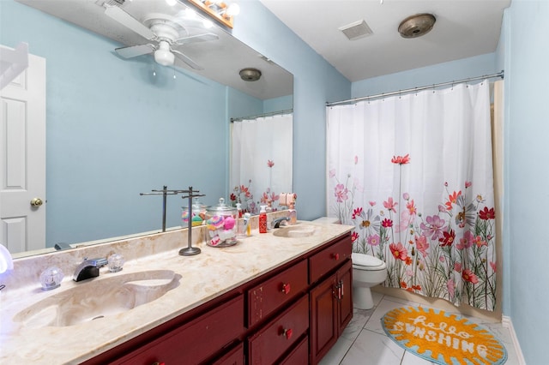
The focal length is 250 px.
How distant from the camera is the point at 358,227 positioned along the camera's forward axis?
2555 millimetres

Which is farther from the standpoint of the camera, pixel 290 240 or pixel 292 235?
pixel 292 235

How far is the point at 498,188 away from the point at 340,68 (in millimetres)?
1919

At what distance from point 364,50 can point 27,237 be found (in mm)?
2838

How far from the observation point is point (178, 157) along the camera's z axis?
134cm

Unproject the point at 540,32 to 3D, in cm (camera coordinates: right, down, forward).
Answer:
(127, -71, 121)

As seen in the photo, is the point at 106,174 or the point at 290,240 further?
the point at 290,240

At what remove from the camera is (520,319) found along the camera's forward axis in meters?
1.63

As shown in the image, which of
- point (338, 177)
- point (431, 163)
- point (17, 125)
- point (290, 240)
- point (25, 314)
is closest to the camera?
point (25, 314)

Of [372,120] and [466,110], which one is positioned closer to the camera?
[466,110]

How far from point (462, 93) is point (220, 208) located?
6.97 ft

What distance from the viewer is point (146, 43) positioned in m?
1.18

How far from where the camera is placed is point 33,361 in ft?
1.61

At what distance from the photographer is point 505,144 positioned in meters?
1.95

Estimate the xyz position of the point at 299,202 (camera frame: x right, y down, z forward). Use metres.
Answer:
(0.23, 0.18, 2.27)

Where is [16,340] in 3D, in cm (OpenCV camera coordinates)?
(-56, 35, 56)

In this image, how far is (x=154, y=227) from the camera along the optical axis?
123cm

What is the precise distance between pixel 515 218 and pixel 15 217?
2.64 m

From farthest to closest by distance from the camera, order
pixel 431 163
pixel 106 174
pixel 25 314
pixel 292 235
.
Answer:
pixel 431 163 → pixel 292 235 → pixel 106 174 → pixel 25 314

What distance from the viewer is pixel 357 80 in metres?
3.28

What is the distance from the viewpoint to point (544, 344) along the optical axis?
120 cm

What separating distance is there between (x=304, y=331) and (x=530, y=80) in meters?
1.81

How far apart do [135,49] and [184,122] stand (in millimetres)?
383
